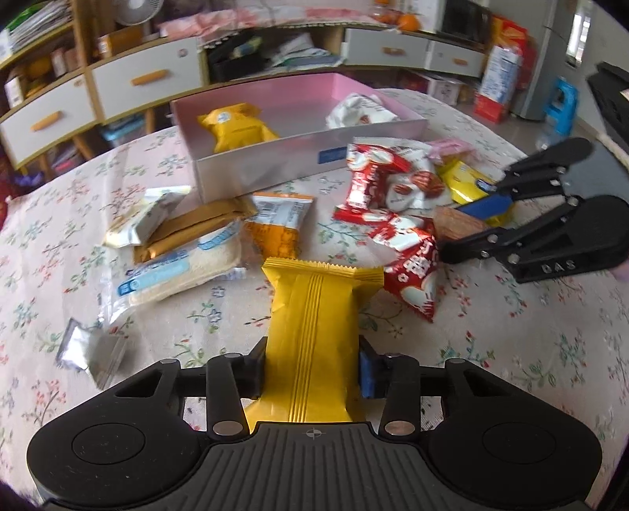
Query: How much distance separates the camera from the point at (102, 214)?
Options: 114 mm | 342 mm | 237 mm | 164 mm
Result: 237 mm
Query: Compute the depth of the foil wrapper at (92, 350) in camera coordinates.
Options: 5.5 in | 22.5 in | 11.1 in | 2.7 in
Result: 5.5 in
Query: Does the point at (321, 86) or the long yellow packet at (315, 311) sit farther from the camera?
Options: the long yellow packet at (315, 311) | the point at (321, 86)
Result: the point at (321, 86)
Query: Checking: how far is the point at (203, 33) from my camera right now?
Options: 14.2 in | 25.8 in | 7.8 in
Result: 25.8 in
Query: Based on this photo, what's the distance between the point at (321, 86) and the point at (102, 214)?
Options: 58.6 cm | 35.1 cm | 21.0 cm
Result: 35.1 cm
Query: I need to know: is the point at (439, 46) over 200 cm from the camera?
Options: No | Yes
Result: No
